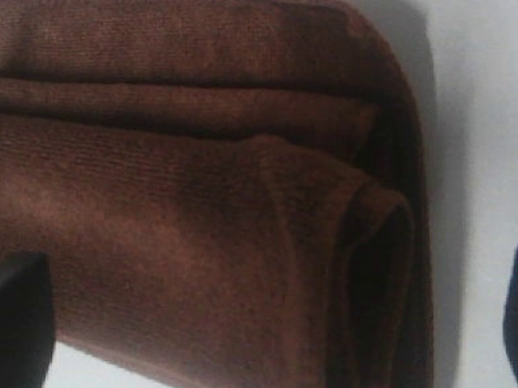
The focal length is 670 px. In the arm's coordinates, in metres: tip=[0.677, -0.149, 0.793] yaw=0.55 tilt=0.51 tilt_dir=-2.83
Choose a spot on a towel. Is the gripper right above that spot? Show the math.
Towel: at (184, 285)
Going straight down, the gripper lands at: (291, 282)
Error right in the picture ≈ -0.025 m
Error up in the picture ≈ -0.008 m
Picture right, in the arm's axes = (cos(yaw), sin(yaw)) = (cos(0.55), sin(0.55)) = (0.853, 0.523)
Picture up, in the arm's axes = (-sin(yaw), cos(yaw)) = (-0.523, 0.853)
Move = error right × picture right + error up × picture up = -0.025 × (0.853, 0.523) + (-0.008) × (-0.523, 0.853) = (-0.017, -0.020) m
New position = tip + move = (0.677, -0.149) + (-0.017, -0.020) = (0.660, -0.169) m
Length of the move = √((-0.017)² + (-0.020)²) = 0.026 m
Lined up (within 0.02 m)? 0.026 ≥ 0.02, so no
